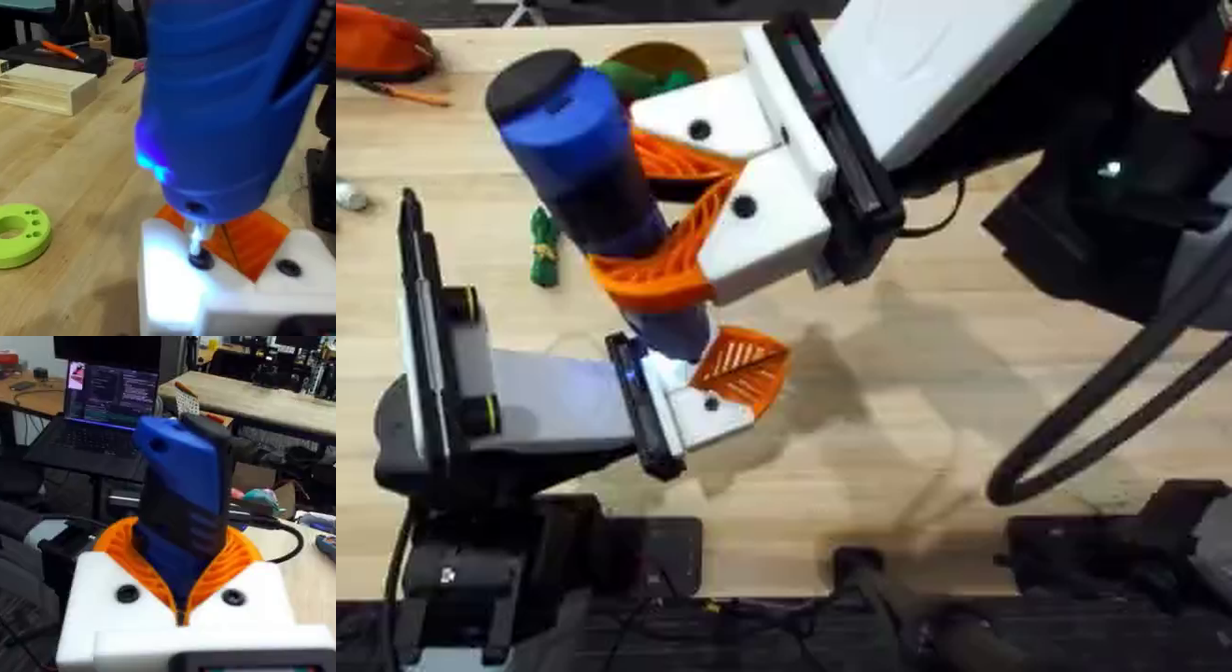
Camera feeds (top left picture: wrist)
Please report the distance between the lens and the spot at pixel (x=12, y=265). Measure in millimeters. approx. 330 mm
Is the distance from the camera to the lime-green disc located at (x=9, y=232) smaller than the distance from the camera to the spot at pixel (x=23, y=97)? yes
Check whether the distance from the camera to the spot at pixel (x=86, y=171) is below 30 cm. no
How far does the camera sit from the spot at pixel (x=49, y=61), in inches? approx. 29.9 in
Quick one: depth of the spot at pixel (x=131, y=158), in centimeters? approx. 53.8 cm
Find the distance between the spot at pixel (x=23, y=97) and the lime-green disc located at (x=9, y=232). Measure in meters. approx. 0.397 m
